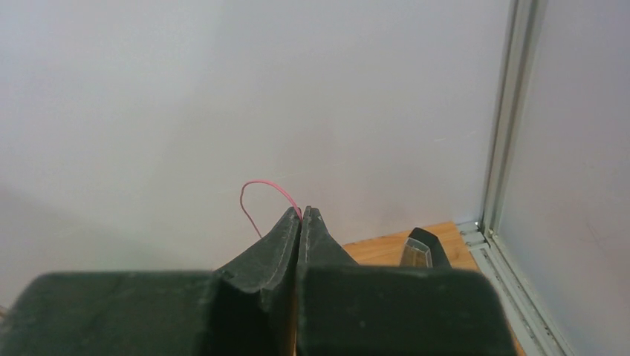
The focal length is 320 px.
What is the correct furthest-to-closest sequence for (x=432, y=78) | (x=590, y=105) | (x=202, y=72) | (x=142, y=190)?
(x=142, y=190)
(x=432, y=78)
(x=202, y=72)
(x=590, y=105)

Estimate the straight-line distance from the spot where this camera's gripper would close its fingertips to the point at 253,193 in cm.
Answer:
47.9

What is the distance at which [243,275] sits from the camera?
2.85 inches

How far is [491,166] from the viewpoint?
0.602m

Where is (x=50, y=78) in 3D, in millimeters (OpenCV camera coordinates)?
(-370, -139, 447)

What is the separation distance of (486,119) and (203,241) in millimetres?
606

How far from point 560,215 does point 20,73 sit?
79.8 cm

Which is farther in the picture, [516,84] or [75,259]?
[75,259]

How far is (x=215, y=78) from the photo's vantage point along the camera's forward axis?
1.528 feet

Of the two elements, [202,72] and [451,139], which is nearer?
[202,72]

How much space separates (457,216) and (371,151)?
28.8 cm

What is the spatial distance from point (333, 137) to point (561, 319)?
485 mm

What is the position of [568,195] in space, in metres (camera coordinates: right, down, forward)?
(0.356, 0.027, 0.437)

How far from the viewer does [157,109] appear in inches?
19.28

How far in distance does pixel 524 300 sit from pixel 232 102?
2.045ft

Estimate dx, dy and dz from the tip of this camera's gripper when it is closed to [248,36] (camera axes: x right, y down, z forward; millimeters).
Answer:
(-80, -208, 282)

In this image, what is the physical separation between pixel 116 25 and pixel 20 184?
1.205ft

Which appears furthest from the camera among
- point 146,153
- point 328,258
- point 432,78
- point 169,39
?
point 146,153

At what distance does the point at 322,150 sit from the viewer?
22.13 inches

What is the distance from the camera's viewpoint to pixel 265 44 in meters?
0.440

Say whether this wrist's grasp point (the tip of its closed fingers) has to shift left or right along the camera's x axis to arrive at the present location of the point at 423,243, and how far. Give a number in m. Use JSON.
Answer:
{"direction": "right", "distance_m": 0.168}

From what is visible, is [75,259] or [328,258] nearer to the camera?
[328,258]

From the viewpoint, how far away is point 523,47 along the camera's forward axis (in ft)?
1.454

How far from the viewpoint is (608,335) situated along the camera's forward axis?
0.429 m

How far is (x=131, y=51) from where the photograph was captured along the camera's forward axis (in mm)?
433

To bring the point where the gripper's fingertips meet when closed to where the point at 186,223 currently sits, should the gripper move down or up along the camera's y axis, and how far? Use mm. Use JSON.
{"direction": "down", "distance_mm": 80}

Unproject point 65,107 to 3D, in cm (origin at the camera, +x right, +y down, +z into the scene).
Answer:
(-37.3, -10.4, 47.6)
